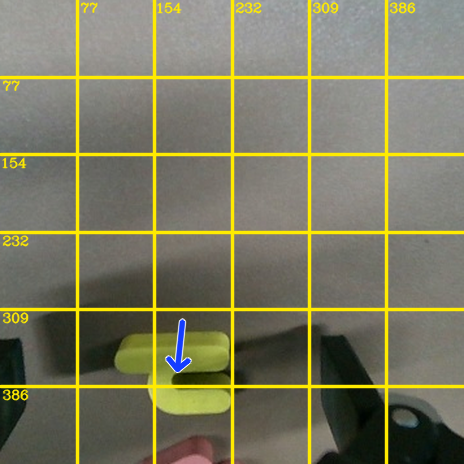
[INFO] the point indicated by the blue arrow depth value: 15 cm
